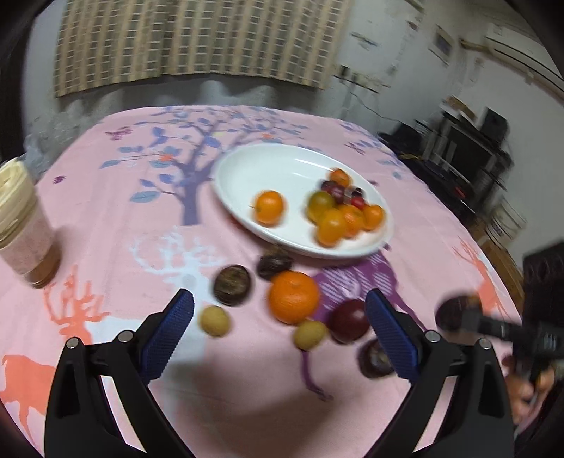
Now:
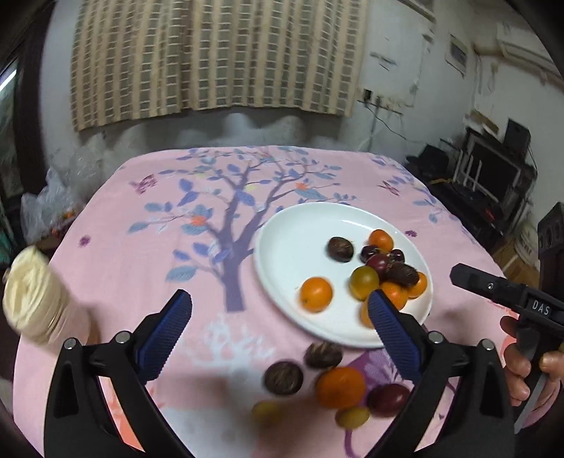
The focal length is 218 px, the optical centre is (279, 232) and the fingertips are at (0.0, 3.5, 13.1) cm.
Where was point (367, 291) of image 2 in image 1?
[321, 213]
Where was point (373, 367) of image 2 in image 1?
[330, 287]
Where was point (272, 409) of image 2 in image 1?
[219, 316]
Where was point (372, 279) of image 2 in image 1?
[327, 201]
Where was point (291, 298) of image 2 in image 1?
[246, 213]
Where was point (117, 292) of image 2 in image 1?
[84, 213]
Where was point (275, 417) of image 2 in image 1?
[222, 325]
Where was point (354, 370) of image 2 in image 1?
[306, 277]
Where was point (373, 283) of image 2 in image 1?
[328, 205]
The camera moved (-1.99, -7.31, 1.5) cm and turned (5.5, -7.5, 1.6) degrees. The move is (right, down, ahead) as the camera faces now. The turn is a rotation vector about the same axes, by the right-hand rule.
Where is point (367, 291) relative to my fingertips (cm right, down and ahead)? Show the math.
Same point in image 1: (321, 213)
Lens distortion: too large to triangulate
Depth by eye ≈ 23.6 cm
Right of the camera ≈ 10.4 cm
Down from the camera ≈ 7.0 cm
Offset = (right, down, depth) − fingertips = (10.4, 7.0, 23.6) − (0.0, 3.5, 13.1) = (10.4, 3.5, 10.5) cm
Between the fingers? no
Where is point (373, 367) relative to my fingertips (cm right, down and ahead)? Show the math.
Same point in image 1: (330, 287)
Lens distortion: too large to triangulate
Depth by eye ≈ 18.8 cm
Right of the camera ≈ 10.4 cm
Down from the camera ≈ 14.9 cm
Offset = (right, down, depth) − fingertips = (10.4, 14.9, 18.8) − (0.0, 3.5, 13.1) = (10.4, 11.4, 5.7) cm
Between the fingers? no
